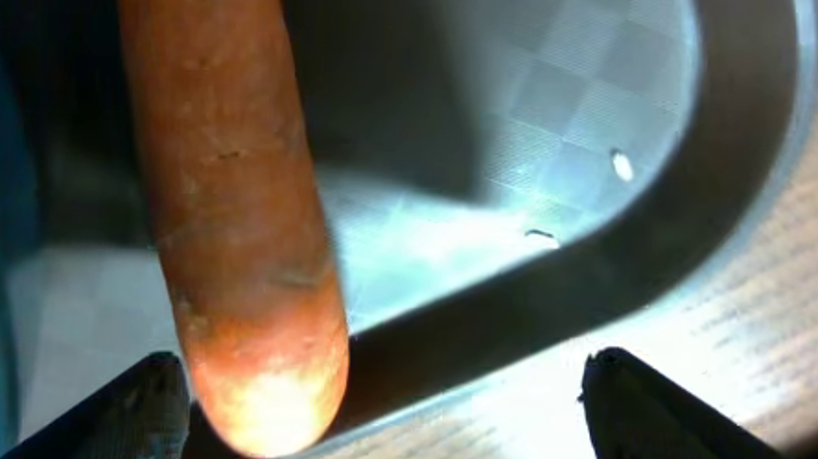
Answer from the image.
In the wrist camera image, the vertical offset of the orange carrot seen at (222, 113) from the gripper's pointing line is 43 millimetres up.
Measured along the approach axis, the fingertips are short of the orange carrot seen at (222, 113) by 7 millimetres.
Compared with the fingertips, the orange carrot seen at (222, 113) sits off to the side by 22 millimetres left.
